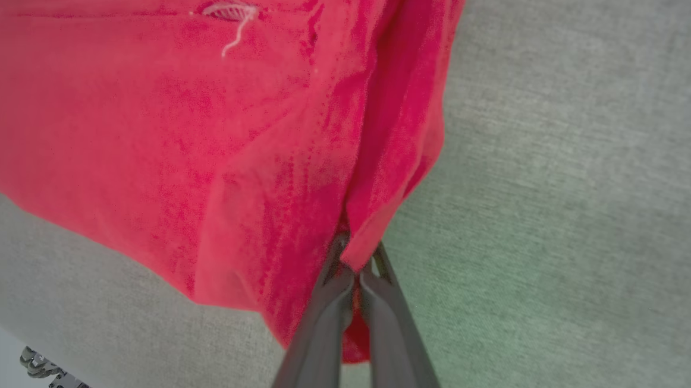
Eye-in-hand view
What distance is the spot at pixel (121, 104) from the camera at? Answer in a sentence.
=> Seen from the camera, the spot at pixel (121, 104) lies at a depth of 123 millimeters.
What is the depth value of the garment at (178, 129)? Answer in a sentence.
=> The garment at (178, 129) has a depth from the camera of 119 millimeters.
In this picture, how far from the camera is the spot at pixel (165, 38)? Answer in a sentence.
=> The camera sees the spot at pixel (165, 38) at a depth of 116 millimeters.
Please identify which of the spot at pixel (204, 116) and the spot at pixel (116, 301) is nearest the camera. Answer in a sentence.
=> Checking the spot at pixel (204, 116) against the spot at pixel (116, 301), the one with less depth is the spot at pixel (204, 116).
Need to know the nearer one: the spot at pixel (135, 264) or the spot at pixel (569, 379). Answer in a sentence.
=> Between the spot at pixel (135, 264) and the spot at pixel (569, 379), the one closer to the camera is the spot at pixel (569, 379).
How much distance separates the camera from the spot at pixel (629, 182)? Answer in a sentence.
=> In this image, the depth of the spot at pixel (629, 182) is roughly 95 millimeters.
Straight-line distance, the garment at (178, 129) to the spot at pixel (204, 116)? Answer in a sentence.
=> Going straight from the garment at (178, 129) to the spot at pixel (204, 116) covers 14 millimeters.
